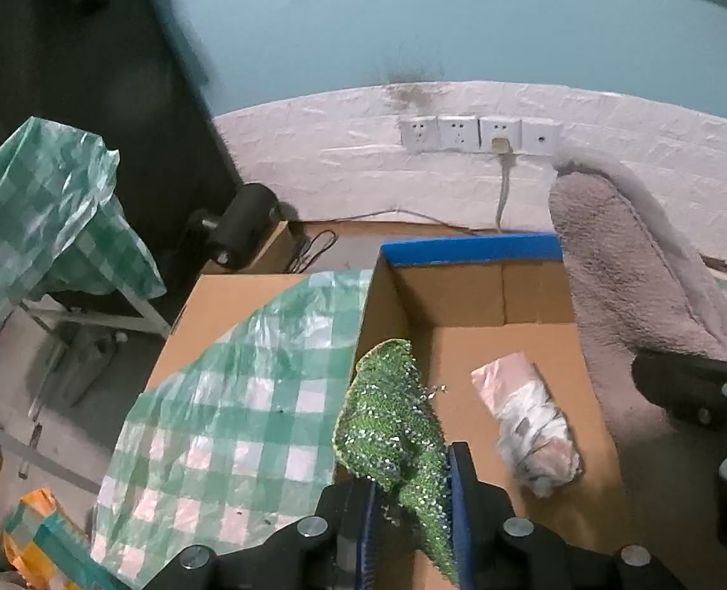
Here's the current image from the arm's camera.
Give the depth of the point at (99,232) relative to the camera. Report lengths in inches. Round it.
19 in

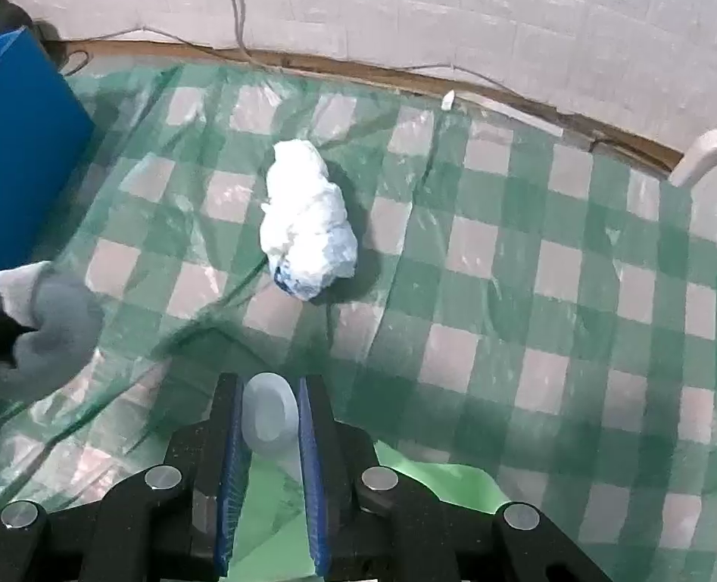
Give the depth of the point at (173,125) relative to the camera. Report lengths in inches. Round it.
12 in

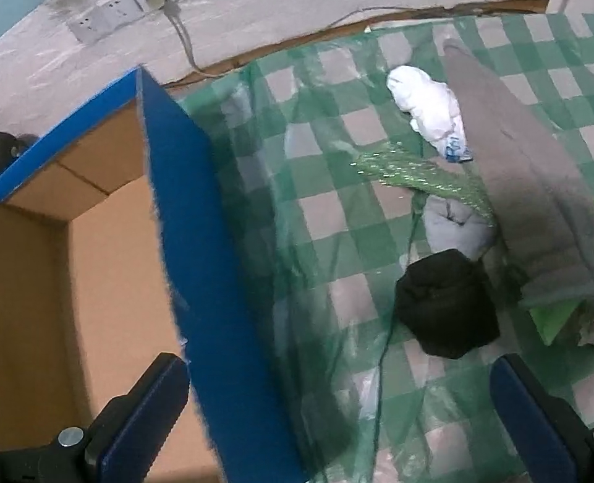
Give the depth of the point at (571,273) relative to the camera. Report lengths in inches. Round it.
7 in

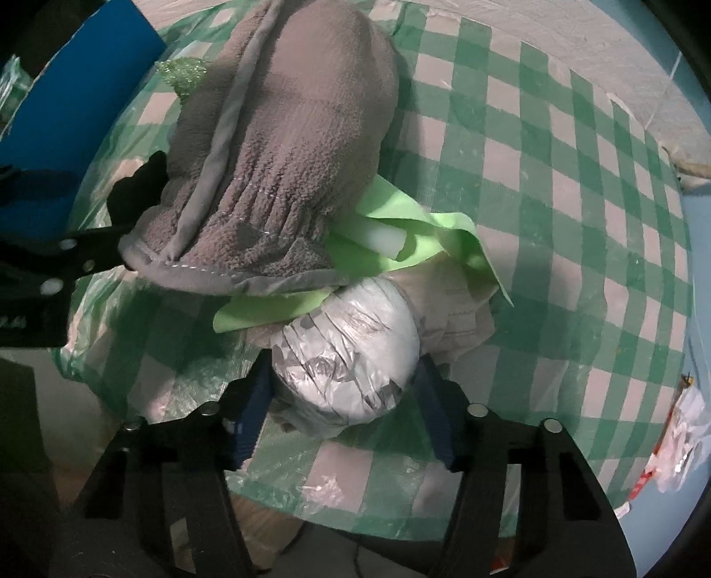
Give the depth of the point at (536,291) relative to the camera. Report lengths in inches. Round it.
5 in

